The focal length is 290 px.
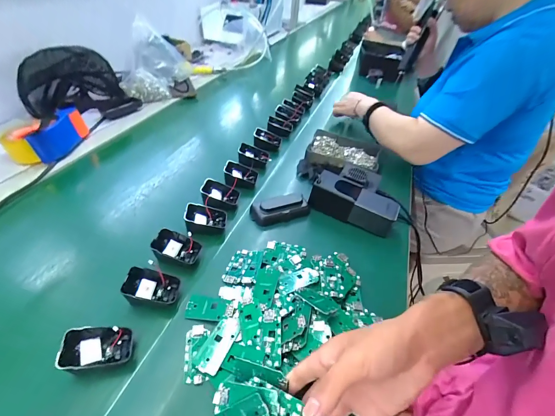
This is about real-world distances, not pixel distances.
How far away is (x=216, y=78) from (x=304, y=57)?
1.051 metres

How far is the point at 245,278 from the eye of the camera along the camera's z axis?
1.368ft

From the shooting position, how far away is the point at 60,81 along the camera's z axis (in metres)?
0.825

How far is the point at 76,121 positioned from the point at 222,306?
1.854 feet

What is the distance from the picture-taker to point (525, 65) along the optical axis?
524 millimetres

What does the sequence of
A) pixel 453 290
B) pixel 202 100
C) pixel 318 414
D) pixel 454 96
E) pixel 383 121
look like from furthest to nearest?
pixel 202 100 > pixel 383 121 > pixel 454 96 > pixel 453 290 > pixel 318 414

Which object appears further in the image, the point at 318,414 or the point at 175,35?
the point at 175,35

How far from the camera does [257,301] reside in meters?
0.384

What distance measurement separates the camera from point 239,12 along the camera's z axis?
138.2 cm

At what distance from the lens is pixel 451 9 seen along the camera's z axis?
2.366 ft

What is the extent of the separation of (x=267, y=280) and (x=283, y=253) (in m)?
0.060

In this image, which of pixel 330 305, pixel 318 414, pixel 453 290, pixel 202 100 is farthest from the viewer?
pixel 202 100

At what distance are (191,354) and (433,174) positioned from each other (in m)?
0.632

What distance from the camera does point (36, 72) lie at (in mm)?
693

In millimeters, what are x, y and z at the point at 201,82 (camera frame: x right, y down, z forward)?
(-290, -474, 1093)

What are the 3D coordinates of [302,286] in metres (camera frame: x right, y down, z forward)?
(0.035, 0.110, 0.404)

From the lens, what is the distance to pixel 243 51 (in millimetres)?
1380

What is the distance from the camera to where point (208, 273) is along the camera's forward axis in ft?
1.952

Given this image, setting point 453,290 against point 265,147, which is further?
point 265,147

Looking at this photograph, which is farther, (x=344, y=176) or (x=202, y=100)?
(x=202, y=100)

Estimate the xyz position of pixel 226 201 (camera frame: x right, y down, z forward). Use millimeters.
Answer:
(-96, -12, 542)

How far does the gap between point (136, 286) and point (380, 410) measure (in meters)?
0.314

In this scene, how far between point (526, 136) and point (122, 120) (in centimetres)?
99.3
